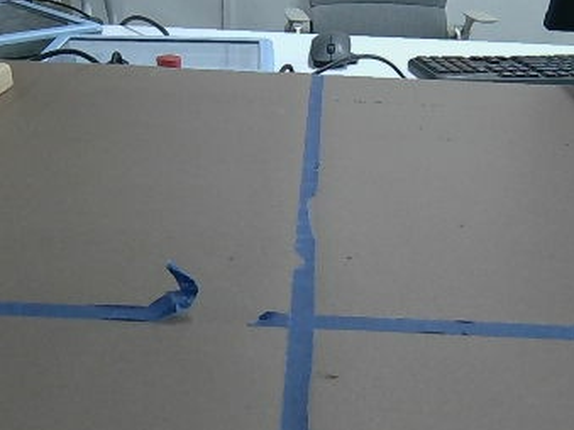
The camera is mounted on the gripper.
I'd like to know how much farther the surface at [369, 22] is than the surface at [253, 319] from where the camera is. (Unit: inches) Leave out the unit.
78.3
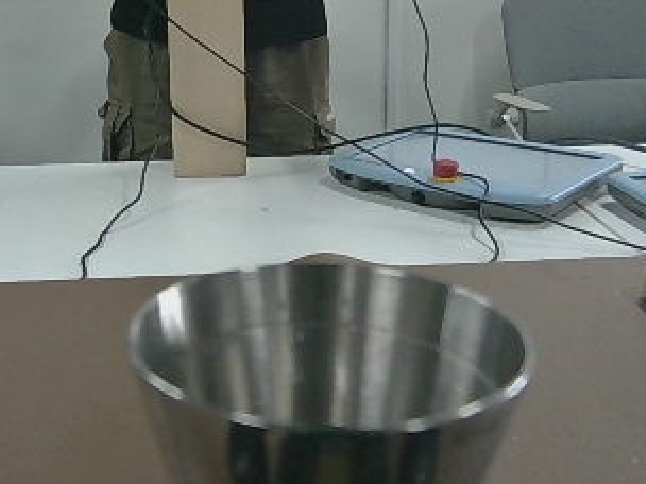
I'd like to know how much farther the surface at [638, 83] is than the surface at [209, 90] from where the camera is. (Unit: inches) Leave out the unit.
50.4
